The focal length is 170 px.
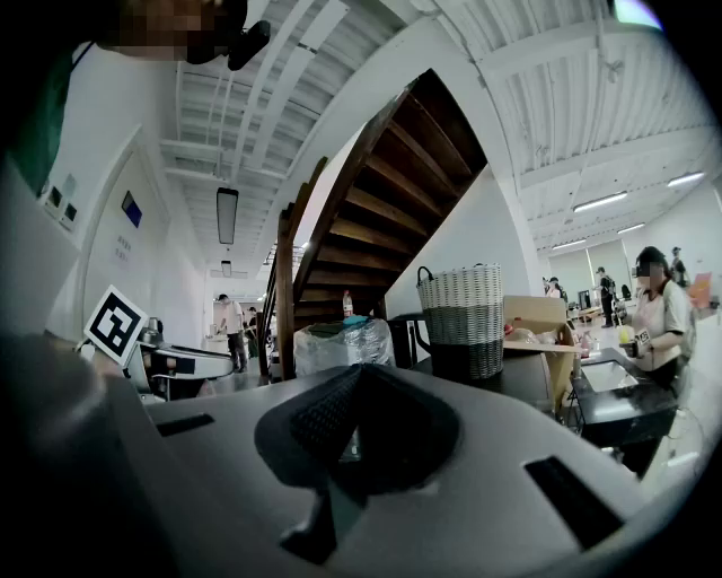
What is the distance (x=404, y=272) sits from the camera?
2.334m

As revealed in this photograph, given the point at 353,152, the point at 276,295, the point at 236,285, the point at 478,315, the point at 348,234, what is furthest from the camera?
the point at 236,285

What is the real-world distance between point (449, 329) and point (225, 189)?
2.145 metres

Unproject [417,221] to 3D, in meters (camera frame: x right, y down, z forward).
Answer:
(0.642, -0.715, 1.837)

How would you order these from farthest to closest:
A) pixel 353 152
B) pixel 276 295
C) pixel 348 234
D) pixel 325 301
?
pixel 325 301 > pixel 276 295 > pixel 348 234 > pixel 353 152

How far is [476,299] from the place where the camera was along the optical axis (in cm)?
55.5

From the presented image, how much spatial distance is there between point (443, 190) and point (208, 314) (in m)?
6.234

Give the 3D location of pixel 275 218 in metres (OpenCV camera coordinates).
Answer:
(-1.359, -1.041, 2.439)

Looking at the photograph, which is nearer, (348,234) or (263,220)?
(348,234)

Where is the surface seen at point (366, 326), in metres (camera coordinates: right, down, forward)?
(0.027, 0.271, 1.067)

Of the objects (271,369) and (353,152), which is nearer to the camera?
(353,152)

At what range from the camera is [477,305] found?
0.554 meters

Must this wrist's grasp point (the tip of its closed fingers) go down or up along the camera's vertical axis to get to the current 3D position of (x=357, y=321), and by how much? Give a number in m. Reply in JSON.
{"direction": "down", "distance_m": 0.199}

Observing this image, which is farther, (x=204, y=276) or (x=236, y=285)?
(x=236, y=285)

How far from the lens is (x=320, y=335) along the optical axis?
1055 mm

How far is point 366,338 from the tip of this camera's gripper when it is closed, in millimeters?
976

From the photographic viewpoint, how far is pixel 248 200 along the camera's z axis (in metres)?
1.947

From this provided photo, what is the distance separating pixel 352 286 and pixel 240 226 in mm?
2260

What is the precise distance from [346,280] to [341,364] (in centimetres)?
113.4

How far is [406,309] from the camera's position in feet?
7.714

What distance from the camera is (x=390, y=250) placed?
1.883m

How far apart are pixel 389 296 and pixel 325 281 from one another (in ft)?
3.758

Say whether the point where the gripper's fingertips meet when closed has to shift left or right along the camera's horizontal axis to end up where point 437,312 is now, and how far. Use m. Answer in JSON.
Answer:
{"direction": "right", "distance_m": 0.322}

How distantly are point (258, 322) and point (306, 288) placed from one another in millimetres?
2149

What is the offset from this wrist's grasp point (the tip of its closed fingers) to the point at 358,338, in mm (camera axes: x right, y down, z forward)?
(-15, 275, 906)

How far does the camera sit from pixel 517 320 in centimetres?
93.9

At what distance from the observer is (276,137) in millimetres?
1172
